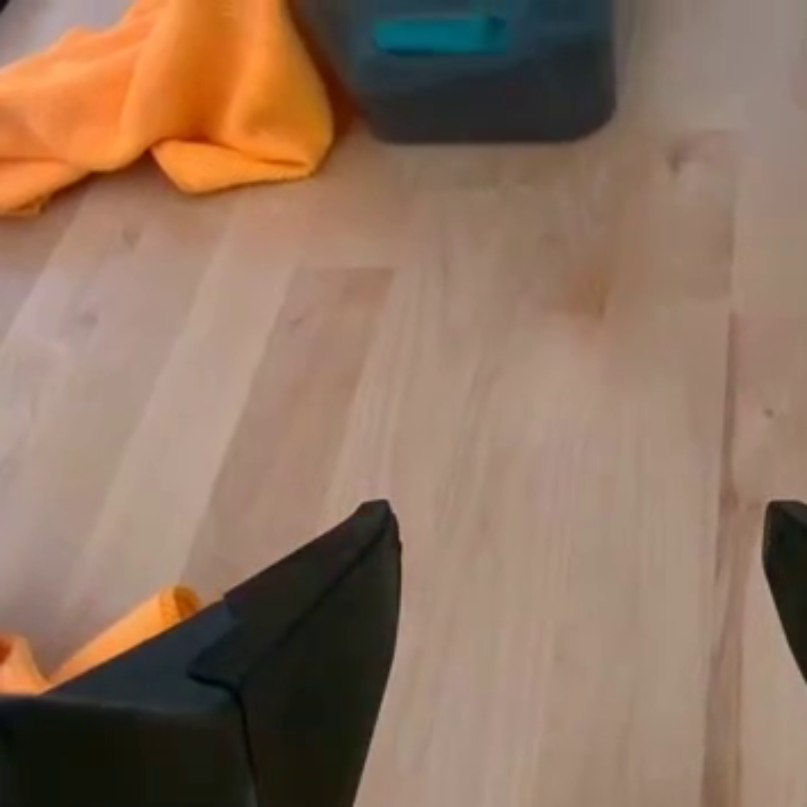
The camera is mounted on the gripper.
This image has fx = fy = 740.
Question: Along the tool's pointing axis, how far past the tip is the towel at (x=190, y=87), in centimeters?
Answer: 27.7 centimeters

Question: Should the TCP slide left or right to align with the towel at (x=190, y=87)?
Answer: Left

